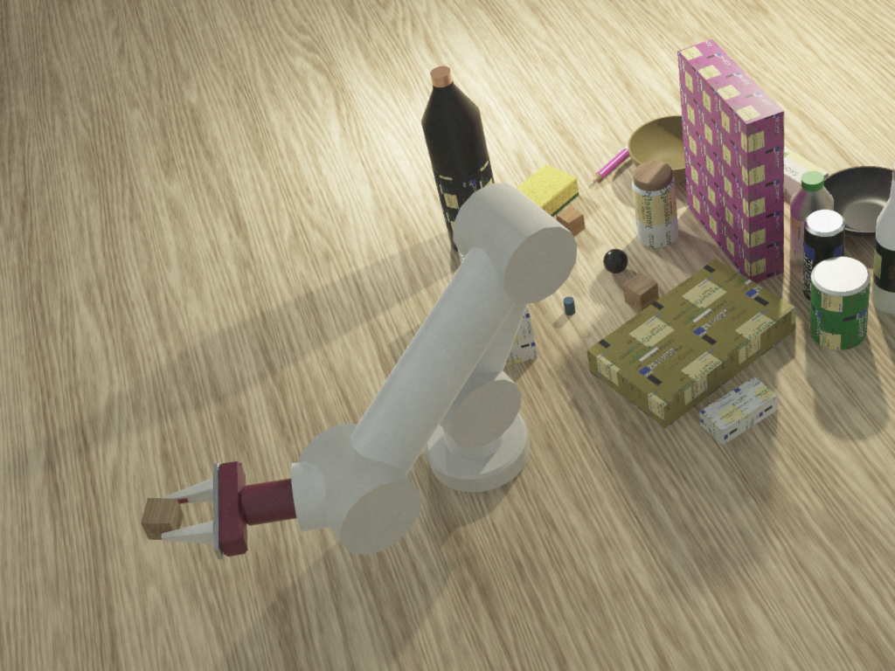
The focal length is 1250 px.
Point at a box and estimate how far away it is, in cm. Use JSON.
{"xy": [733, 159], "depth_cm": 168.1}
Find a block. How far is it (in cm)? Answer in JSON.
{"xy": [641, 292], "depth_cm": 177.5}
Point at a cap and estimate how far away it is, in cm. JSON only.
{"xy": [569, 306], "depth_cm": 180.5}
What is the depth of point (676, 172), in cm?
192.7
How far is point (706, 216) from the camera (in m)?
1.87
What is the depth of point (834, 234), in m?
1.65
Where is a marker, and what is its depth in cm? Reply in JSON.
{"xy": [611, 165], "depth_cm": 202.7}
